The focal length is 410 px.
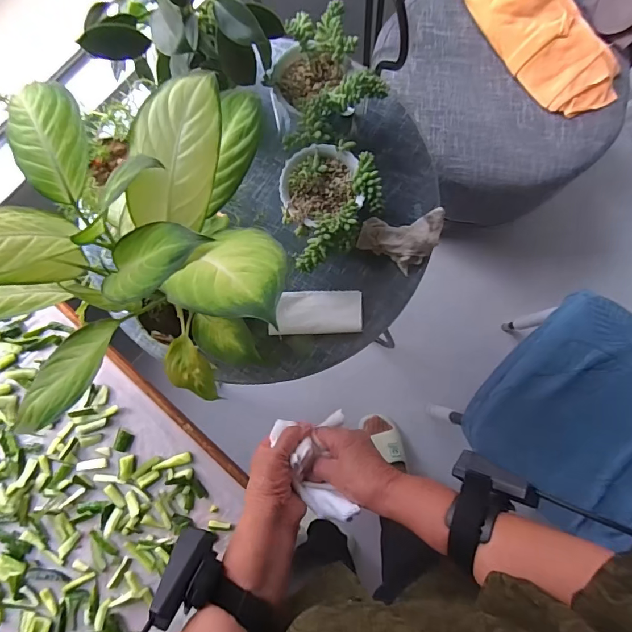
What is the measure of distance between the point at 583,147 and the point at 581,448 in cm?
59.5

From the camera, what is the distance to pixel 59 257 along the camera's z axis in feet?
1.227

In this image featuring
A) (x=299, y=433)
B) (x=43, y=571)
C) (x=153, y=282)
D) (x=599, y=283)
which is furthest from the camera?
(x=599, y=283)

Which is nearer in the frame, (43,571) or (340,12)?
(340,12)

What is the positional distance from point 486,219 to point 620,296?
2.100 feet

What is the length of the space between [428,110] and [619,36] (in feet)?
1.356

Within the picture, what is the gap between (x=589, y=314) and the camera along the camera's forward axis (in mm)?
757

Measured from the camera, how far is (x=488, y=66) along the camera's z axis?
868 mm

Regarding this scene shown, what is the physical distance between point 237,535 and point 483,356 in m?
1.374

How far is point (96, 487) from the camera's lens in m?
0.647

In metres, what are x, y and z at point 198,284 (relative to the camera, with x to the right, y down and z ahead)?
(-0.078, -0.021, 0.271)

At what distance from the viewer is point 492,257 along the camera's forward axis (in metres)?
1.504

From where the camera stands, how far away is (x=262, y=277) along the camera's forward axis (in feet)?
0.830

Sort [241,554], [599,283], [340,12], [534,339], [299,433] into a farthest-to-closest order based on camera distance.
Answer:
[599,283]
[534,339]
[340,12]
[299,433]
[241,554]

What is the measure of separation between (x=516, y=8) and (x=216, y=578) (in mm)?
1089

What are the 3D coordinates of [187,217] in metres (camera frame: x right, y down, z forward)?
(-0.120, -0.092, 0.380)

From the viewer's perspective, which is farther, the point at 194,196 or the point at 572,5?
the point at 572,5

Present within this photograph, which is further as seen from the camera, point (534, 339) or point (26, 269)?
point (534, 339)

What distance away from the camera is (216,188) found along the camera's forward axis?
0.396m

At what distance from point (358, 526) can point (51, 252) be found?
1.019m

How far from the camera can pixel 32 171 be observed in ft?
1.264

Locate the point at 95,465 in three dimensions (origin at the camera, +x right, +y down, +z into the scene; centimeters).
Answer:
(-35.1, 23.8, 65.2)

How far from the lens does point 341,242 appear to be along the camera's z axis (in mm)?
561
